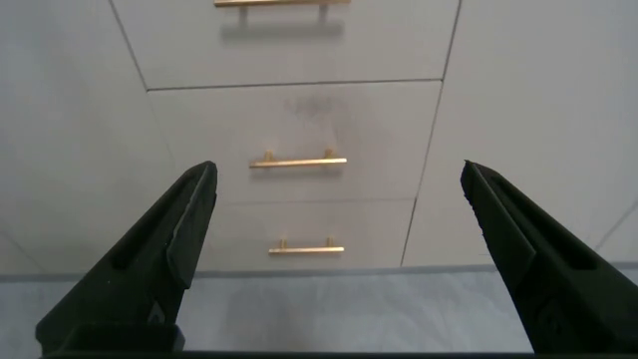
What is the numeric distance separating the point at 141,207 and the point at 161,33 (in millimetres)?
339

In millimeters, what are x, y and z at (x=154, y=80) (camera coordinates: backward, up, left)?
(-406, 123, 205)

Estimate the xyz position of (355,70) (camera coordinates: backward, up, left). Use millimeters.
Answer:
(-406, 135, -47)

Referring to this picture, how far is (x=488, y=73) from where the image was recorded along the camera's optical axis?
415mm

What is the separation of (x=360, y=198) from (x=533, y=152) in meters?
0.29

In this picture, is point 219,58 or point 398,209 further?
point 398,209

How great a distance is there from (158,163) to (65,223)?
0.28 meters

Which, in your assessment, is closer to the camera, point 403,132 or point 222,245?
point 403,132

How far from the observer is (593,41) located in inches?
15.33

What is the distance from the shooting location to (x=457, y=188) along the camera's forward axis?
22.13 inches

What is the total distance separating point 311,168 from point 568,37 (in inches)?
14.50

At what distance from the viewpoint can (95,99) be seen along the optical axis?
0.42m

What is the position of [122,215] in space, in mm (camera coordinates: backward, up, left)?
(-600, -69, 361)

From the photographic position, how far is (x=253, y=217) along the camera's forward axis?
1.972 feet

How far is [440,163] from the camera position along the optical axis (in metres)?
0.52

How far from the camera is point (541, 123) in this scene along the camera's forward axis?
476 mm

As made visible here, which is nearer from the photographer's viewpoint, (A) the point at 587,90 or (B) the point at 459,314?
(A) the point at 587,90

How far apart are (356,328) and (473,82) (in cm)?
53.0

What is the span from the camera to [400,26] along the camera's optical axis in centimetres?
37.0

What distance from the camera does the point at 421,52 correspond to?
1.287 ft

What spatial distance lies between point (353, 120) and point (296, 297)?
460 millimetres
